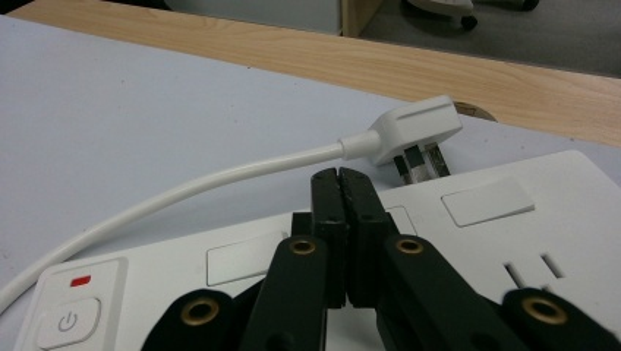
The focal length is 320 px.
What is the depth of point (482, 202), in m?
0.12
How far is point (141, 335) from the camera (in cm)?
9.6
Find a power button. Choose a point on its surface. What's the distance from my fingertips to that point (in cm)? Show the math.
Where the fingertips would meet: pixel (335, 193), depth ≈ 11.2 cm
Power button: pixel (69, 323), depth ≈ 10.0 cm
Ahead = object depth - fingertip depth = 10.0 - 11.2 = -1.2 cm
Right of the fingertips ≈ -8.5 cm
Down from the fingertips ≈ 4.1 cm
Distance = √(ahead² + right² + down²) = √((-1.2)² + (-8.5)² + 4.1²) = 9.5 cm
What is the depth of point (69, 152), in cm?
19.2
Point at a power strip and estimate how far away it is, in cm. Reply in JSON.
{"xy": [535, 239], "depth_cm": 10.5}
